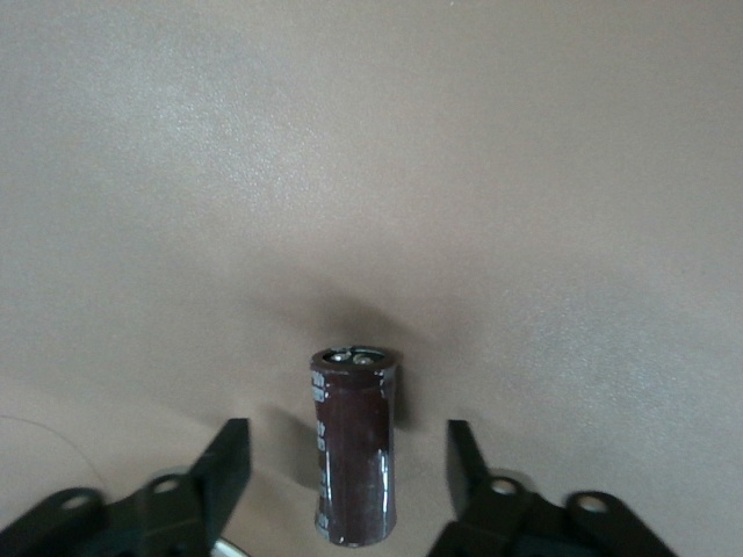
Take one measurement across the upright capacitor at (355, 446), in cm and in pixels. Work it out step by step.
Real size: about 2.5 cm
Edges: (317, 446), (392, 446)
Apparent size = 392 - 317 = 75 px
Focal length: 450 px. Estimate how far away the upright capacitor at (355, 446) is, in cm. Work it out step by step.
Distance = focal length * real size / apparent size = 450 * 2.5 / 75 = 15.0 cm
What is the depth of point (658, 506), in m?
0.18
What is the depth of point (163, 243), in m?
0.16
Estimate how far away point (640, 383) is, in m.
0.17
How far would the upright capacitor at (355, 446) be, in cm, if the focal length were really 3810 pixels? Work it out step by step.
Distance = focal length * real size / apparent size = 3810 * 2.5 / 75 = 127.0 cm
